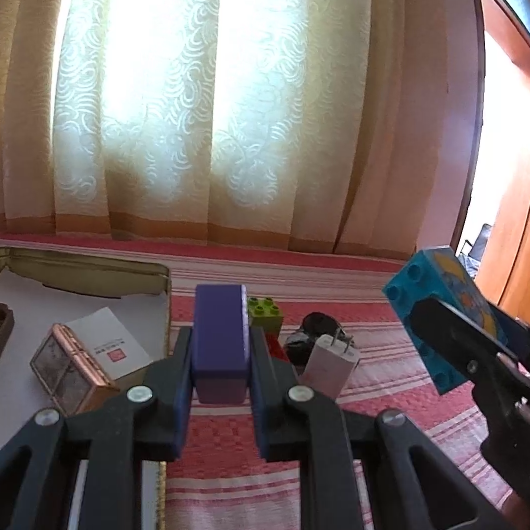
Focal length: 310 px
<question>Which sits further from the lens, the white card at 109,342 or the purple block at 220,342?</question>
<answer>It's the white card.</answer>
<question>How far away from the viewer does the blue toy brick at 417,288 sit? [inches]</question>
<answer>4.6in or so.</answer>
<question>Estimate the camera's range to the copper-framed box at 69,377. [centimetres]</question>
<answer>Roughly 16.0cm from the viewpoint.</answer>
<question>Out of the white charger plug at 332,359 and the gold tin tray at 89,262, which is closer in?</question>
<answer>The white charger plug is closer.</answer>
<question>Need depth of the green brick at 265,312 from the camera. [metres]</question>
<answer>Maybe 0.274m.</answer>
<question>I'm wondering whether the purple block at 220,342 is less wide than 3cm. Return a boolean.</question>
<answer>True</answer>
